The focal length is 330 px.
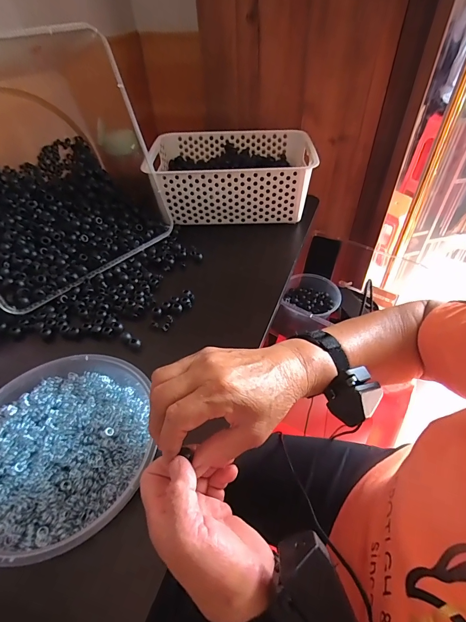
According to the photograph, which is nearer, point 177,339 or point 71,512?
point 71,512

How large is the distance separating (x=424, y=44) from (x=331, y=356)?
913mm

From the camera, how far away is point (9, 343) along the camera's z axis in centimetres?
45.6

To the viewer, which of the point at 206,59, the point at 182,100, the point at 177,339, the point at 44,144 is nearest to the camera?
the point at 177,339

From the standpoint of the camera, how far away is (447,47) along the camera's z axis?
1.695 ft

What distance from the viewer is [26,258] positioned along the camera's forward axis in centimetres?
47.4

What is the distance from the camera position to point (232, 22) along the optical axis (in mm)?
582

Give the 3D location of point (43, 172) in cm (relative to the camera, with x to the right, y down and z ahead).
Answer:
(-31.7, -23.1, 54.5)

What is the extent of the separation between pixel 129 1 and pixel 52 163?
20.20 inches

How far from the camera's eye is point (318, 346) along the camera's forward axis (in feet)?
1.014

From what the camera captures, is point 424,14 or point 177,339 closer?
point 177,339

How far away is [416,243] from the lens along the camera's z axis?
32.50 inches

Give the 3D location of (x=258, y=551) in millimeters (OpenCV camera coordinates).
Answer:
(18, 170, 230)

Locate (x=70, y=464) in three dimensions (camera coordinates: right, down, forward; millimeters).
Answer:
(-156, 147, 311)

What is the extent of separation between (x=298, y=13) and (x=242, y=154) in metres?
0.268

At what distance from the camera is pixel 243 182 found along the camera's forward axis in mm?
560

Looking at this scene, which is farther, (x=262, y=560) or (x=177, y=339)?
(x=177, y=339)

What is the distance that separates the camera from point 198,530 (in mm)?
206

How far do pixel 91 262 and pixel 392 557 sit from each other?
50.3 cm

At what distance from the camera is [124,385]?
371mm

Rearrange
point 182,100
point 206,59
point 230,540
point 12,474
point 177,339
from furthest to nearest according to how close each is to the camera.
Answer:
point 182,100
point 206,59
point 177,339
point 12,474
point 230,540

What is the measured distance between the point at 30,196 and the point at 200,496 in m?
0.507

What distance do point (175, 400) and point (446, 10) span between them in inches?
40.23
